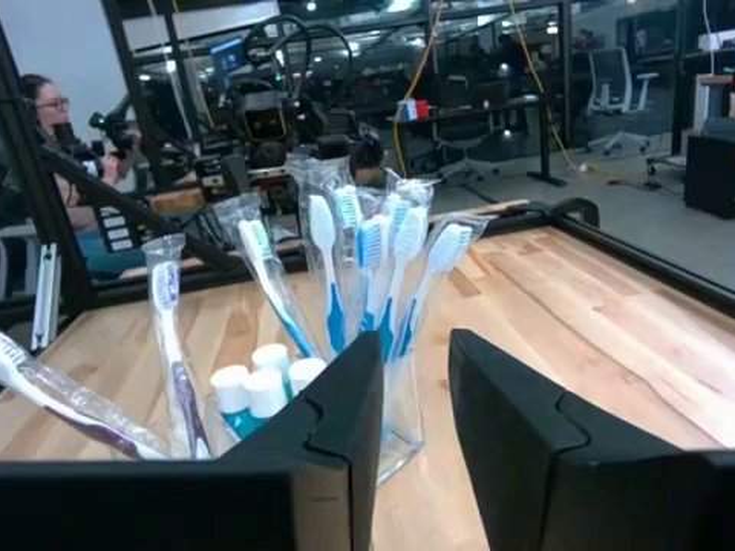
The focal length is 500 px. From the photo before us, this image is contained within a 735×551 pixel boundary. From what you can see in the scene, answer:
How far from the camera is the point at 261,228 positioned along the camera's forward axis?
13.69 inches

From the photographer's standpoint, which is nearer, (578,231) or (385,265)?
(385,265)

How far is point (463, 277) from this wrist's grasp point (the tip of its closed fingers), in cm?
54.4

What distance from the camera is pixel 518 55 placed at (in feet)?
14.91

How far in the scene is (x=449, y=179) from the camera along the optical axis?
498.7 centimetres

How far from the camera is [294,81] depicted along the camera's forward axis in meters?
0.65

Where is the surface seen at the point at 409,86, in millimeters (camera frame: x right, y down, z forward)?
(373, -1663, 4359)

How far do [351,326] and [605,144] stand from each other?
5572 millimetres

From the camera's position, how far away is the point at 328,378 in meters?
0.08

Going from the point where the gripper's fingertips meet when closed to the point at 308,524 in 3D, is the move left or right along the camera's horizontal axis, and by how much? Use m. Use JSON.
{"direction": "left", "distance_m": 0.017}

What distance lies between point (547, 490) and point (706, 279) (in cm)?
54.3

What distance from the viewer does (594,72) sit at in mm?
4854

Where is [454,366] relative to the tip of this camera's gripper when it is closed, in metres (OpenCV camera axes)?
(0.005, 0.001, -0.008)

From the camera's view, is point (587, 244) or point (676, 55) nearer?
point (587, 244)

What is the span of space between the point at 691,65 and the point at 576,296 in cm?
474.1

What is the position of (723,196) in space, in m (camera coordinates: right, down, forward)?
(2.285, -0.506, 3.117)

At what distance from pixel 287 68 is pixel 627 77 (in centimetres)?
511.2

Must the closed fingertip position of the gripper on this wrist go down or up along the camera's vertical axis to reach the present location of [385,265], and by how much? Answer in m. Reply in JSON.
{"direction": "up", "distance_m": 0.023}

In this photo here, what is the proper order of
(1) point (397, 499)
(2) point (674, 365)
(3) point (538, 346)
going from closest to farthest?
1. (1) point (397, 499)
2. (2) point (674, 365)
3. (3) point (538, 346)

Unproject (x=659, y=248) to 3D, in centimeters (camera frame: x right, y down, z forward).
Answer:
(173.5, -15.9, 290.9)

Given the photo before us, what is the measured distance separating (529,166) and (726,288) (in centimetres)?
482.2

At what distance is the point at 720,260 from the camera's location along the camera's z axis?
8.618 ft

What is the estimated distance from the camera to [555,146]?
5.01m

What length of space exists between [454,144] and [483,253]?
4.23m

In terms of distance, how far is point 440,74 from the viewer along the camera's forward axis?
4.42 m

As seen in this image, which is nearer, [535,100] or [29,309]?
[29,309]

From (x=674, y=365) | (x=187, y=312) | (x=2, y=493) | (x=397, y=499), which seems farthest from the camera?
(x=187, y=312)
